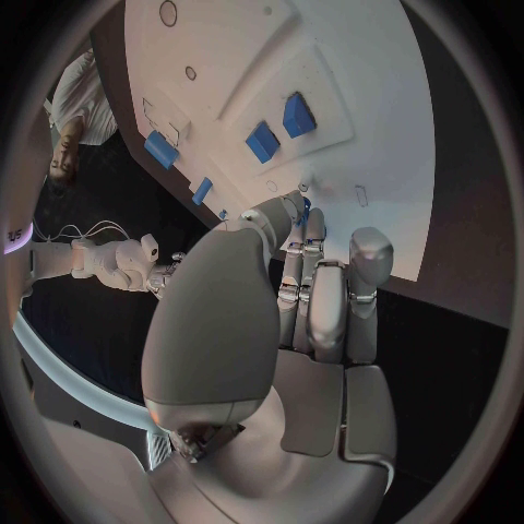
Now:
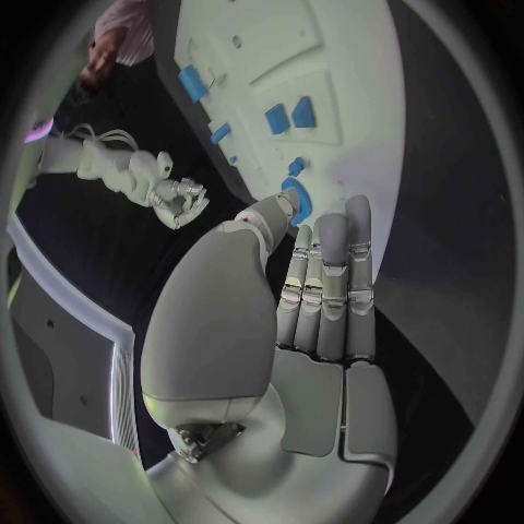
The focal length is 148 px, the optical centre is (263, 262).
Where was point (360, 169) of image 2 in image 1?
[385, 159]
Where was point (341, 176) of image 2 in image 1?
[360, 179]
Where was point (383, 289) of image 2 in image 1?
[426, 282]
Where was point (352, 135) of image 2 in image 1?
[366, 119]
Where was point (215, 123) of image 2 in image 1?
[194, 183]
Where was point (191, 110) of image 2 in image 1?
[170, 180]
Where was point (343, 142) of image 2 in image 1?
[355, 133]
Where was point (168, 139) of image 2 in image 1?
[156, 215]
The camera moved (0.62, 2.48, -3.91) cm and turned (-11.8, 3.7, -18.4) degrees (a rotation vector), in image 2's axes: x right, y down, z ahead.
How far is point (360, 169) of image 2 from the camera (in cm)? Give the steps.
In image 1: (385, 159)
Lens distortion: too large to triangulate
Estimated depth ≈ 10.3 cm
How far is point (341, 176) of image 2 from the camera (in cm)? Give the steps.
In image 1: (360, 179)
Lens distortion: too large to triangulate
Estimated depth ≈ 12.7 cm
